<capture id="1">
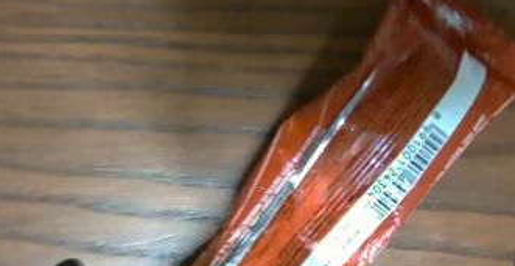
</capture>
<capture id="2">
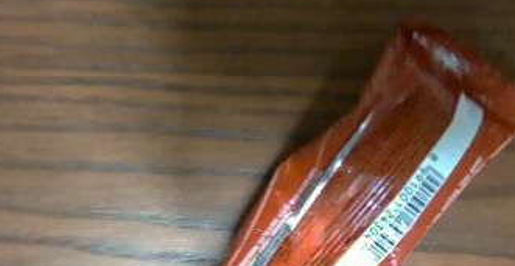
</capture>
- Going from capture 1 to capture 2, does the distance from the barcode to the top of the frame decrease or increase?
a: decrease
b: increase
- b
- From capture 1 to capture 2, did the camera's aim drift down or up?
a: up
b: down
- a
